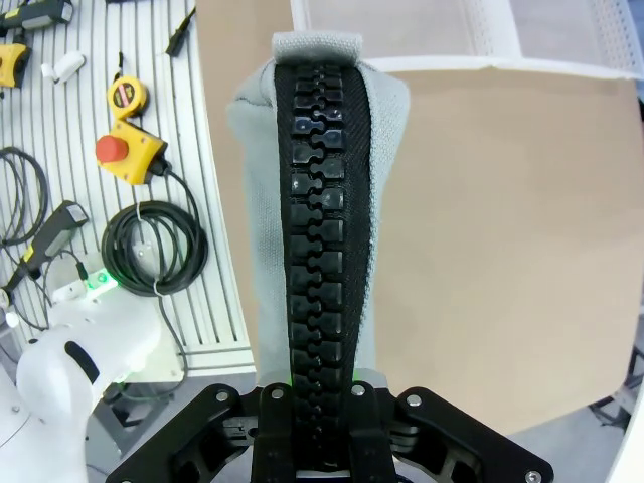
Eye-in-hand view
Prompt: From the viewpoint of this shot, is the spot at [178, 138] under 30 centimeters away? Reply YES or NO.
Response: NO

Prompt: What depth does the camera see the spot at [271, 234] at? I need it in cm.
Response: Its depth is about 12.1 centimeters.

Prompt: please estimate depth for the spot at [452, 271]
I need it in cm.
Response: Depth: 40.8 centimeters.

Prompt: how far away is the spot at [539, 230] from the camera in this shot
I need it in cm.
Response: Its depth is about 39.8 centimeters.

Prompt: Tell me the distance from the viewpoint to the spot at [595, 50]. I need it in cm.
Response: About 34.3 centimeters from the camera.

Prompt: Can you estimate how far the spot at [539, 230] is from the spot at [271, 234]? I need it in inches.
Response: I'd say 15.7 inches.

